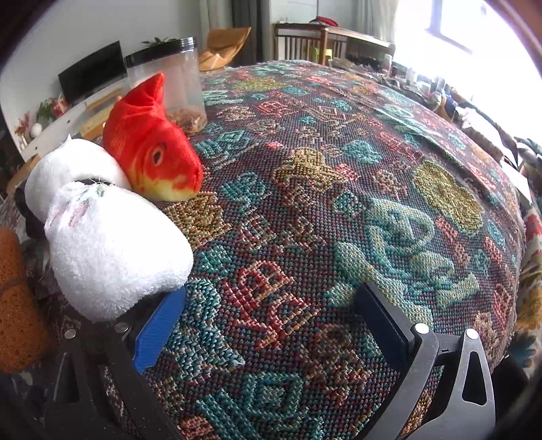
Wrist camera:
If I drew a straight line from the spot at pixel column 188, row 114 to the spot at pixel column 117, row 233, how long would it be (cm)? 19.1 cm
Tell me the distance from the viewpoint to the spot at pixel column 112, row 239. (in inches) 2.7 in
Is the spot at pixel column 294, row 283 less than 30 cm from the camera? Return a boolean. true
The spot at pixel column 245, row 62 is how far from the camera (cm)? 189.7 cm
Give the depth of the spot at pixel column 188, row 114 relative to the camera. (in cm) 20.8 cm
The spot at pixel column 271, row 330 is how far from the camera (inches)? 3.9 in
